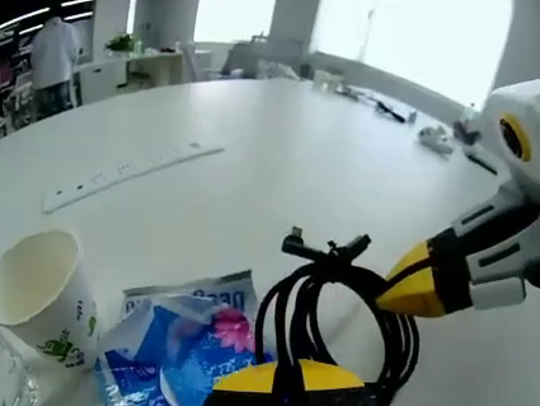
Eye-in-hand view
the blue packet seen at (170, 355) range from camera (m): 0.128
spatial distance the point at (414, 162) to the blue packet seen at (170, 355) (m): 0.622
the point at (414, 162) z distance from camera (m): 0.568
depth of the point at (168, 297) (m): 0.144
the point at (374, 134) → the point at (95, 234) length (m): 0.673
